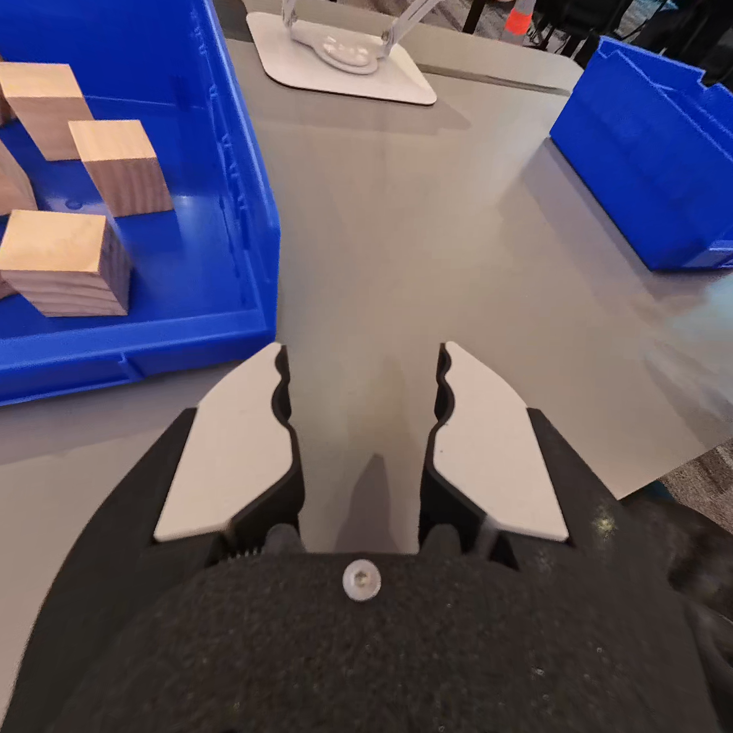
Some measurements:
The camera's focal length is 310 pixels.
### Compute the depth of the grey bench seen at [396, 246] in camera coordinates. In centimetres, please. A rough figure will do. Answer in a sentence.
The camera is separated from the grey bench seen at [396, 246] by 28 centimetres.

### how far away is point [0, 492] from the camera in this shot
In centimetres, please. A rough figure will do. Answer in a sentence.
Point [0, 492] has a depth from the camera of 14 centimetres.

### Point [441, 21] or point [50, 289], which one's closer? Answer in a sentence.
Comparing point [50, 289] and point [441, 21], the smaller distance from the camera belongs to point [50, 289].

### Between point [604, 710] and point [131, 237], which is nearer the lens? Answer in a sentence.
Looking at point [131, 237] and point [604, 710], what sits nearer the lens is point [604, 710].

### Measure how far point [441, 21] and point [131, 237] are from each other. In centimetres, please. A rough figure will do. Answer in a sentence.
As the crow flies, point [441, 21] to point [131, 237] is 392 centimetres.

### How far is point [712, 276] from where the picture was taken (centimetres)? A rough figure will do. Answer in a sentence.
Judging by eye, point [712, 276] is 39 centimetres from the camera.

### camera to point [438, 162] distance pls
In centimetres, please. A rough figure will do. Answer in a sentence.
In camera coordinates, point [438, 162] has a depth of 35 centimetres.

